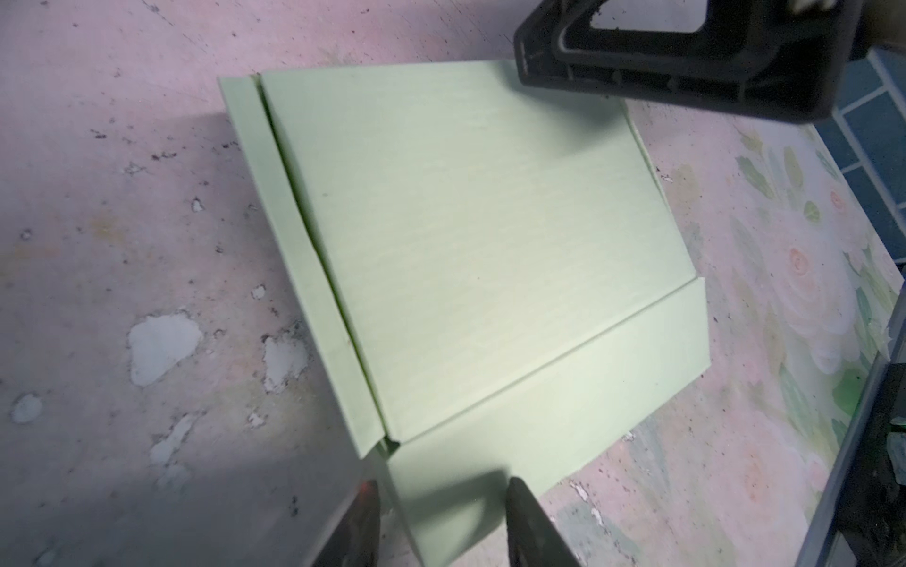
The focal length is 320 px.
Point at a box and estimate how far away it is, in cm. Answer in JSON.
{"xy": [498, 286], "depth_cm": 10.4}
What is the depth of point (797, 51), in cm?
7.3
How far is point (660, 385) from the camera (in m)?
0.13
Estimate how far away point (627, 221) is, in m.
0.13
